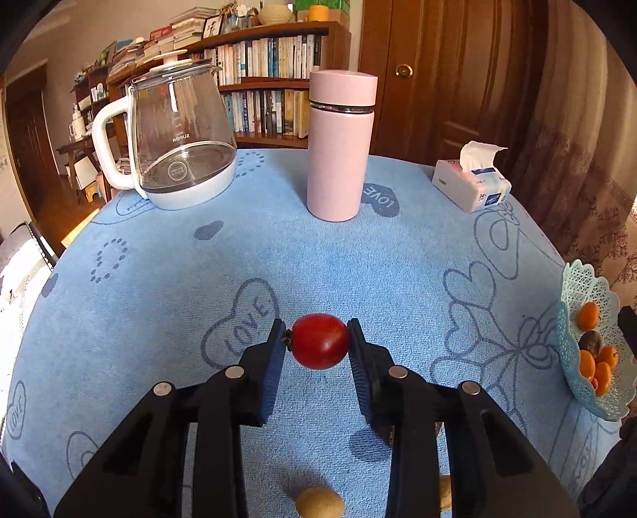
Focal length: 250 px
Question: What's nearer the camera in this picture, the pink flask at <340, 146> or the red cherry tomato at <319, 341>?
Answer: red cherry tomato

Question: Looking at the red cherry tomato at <319, 341>, how wide is it in m? No need to be exact. Number only.
Answer: 0.03

Question: I'd like to know the distance between the blue-clothed worktop at <339, 271> and the pink flask at <340, 146>. [m] No need to be exact. Number only.
Answer: 0.12

Question: closest to cam between the tissue pack at <472, 183> and the blue-clothed worktop at <339, 271>?
Answer: blue-clothed worktop

